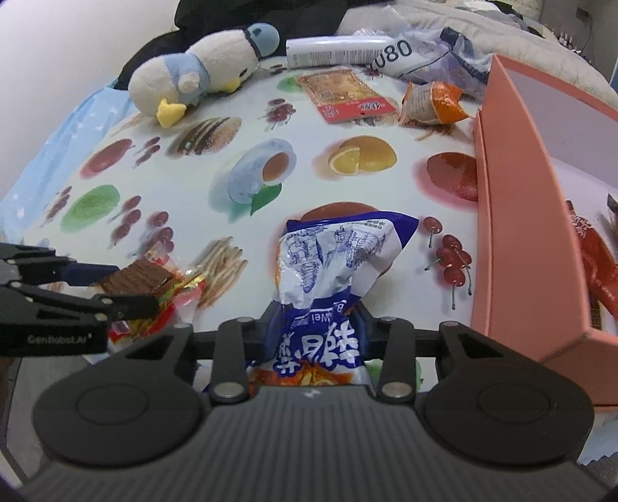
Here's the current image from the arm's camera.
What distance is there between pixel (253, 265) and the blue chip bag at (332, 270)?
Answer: 4.5 in
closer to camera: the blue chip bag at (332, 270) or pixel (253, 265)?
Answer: the blue chip bag at (332, 270)
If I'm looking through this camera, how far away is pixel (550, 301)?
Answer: 3.4 in
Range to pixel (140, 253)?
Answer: 9.5 in
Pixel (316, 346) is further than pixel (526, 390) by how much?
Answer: 2.5 in
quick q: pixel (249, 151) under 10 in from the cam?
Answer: no
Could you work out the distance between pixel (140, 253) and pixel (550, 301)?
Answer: 12.2 in
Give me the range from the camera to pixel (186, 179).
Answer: 12.0 in
